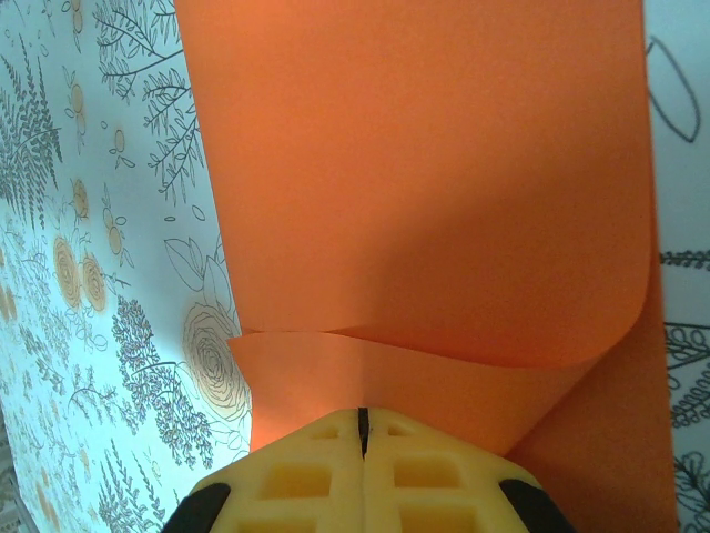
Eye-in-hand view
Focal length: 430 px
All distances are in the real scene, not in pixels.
straight-line distance the spot at (161, 168) to the spot at (371, 110) - 8.9cm.
point-to-point distance the spot at (237, 202)–the spot at (255, 170) - 1.2cm.
the spot at (500, 167) camera range - 6.7cm.
extra camera distance the spot at (40, 471) compared to the spot at (178, 112) - 27.2cm.
the spot at (237, 202) depth estimate - 11.4cm.
the spot at (178, 112)–the spot at (40, 471) distance - 43.5cm.
deeper of the spot at (255, 170) and the spot at (161, 168) - The spot at (161, 168).
